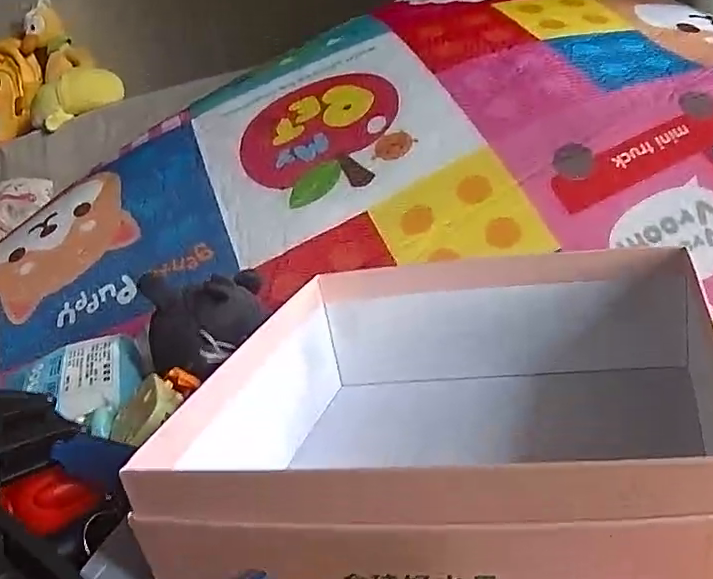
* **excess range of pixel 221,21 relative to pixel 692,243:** 97.3 centimetres
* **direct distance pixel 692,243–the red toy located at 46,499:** 40.1 centimetres
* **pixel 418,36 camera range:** 63.4 centimetres
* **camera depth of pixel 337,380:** 39.5 centimetres
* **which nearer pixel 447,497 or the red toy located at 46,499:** pixel 447,497
